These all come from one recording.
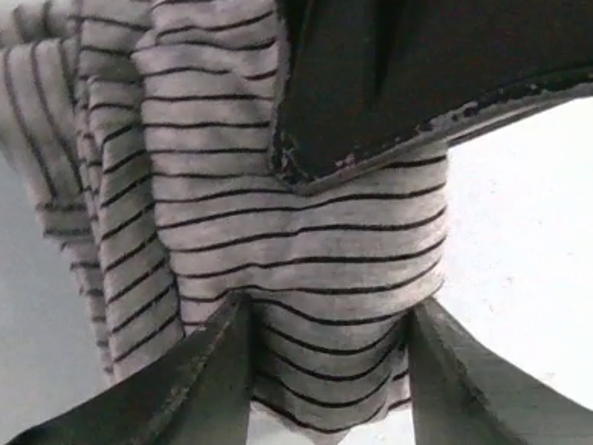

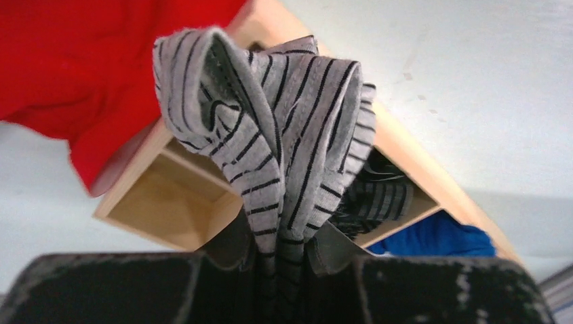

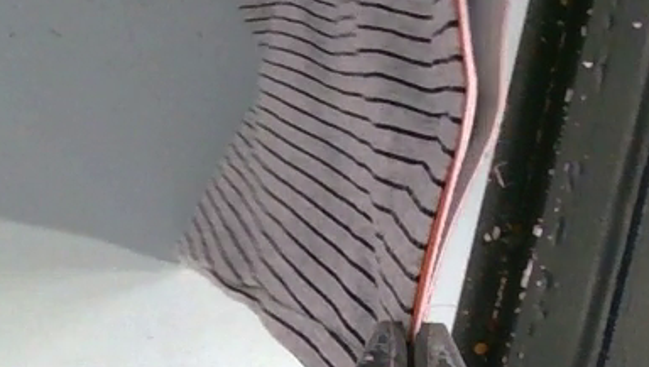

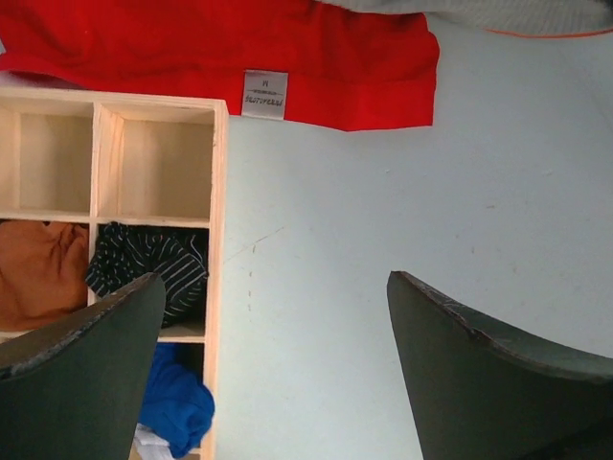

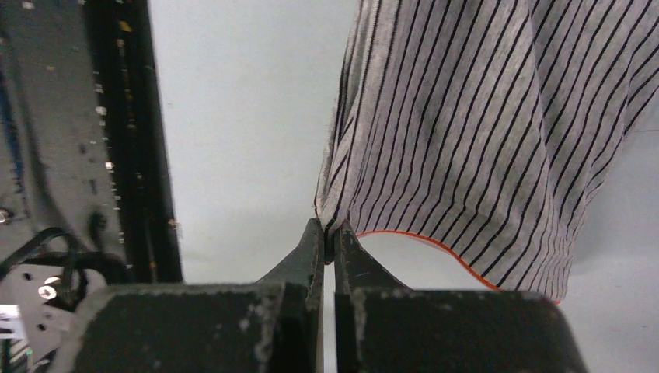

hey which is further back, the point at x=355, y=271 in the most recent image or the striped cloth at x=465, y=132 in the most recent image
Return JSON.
{"value": "striped cloth at x=465, y=132 in the most recent image"}
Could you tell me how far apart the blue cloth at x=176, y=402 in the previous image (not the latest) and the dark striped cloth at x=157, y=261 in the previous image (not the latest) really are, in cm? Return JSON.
{"value_cm": 8.9}
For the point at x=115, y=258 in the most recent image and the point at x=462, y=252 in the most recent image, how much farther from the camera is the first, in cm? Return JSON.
{"value_cm": 3.1}
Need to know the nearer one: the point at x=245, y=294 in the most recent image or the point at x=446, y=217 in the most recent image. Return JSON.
{"value": "point at x=245, y=294 in the most recent image"}
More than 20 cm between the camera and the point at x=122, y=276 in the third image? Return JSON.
{"value": true}
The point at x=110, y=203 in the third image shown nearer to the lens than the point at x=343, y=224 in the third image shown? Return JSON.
{"value": false}
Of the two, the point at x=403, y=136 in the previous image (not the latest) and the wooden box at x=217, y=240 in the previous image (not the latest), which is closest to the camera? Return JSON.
{"value": "wooden box at x=217, y=240 in the previous image (not the latest)"}
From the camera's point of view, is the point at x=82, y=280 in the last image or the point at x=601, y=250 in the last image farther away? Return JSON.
{"value": "point at x=82, y=280 in the last image"}
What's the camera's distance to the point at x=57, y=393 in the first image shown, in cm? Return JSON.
{"value_cm": 16.0}
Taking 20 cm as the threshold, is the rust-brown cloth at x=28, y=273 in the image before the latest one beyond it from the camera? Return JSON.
{"value": true}
